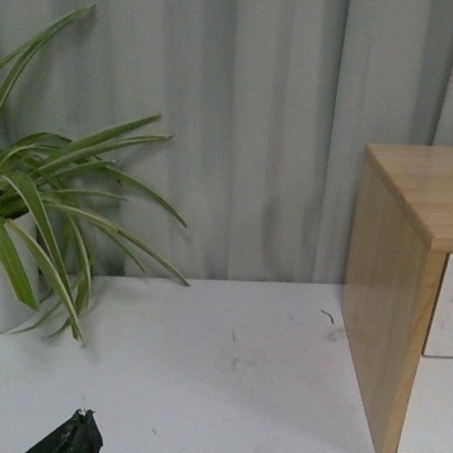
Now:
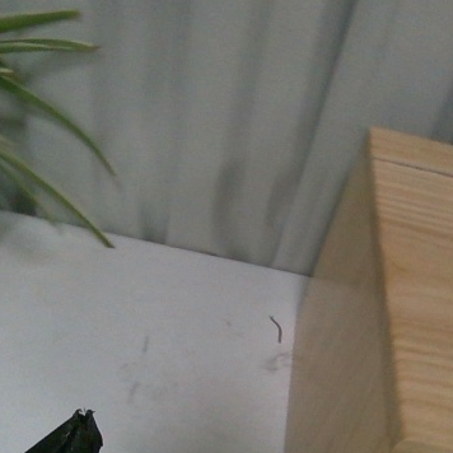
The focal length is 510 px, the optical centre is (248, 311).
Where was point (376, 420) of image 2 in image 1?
[417, 253]
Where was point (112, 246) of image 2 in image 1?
[188, 284]
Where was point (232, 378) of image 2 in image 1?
[305, 349]
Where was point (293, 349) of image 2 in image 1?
[344, 326]
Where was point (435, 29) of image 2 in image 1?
[394, 76]
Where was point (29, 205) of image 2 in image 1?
[119, 270]
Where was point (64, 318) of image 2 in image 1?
[168, 330]
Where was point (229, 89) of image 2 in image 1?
[264, 145]
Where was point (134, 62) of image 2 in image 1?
[196, 142]
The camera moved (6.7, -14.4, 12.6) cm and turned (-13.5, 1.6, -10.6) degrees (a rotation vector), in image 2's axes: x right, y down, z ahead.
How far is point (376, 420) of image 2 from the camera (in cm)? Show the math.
Same point in image 1: (417, 253)
Lens distortion: small
Without the rotation = (417, 253) rotated by (13.5, -1.6, 10.6) degrees = (429, 160)
Parallax in y = 160 - 420 = -260 px
Pixels from centre = 160 - 311 = -151 px
Depth = (focal length * move down - pixels from centre * move ahead) / parallax = (510 * (-14.4) - (-151) * 12.6) / (-260) = (-7344 - (-1902.6)) / (-260) = -5441.4 / (-260) = 20.9 cm
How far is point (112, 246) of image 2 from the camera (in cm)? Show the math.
Same point in image 1: (188, 284)
Lens distortion: small
Without the rotation = (188, 284) rotated by (13.5, -1.6, 10.6) degrees = (188, 147)
Parallax in y = 147 - 246 = -99 px
Pixels from centre = 147 - 311 = -164 px
Depth = (focal length * move down - pixels from centre * move ahead) / parallax = (510 * (-14.4) - (-164) * 12.6) / (-99) = (-7344 - (-2066.4)) / (-99) = -5277.6 / (-99) = 53.3 cm
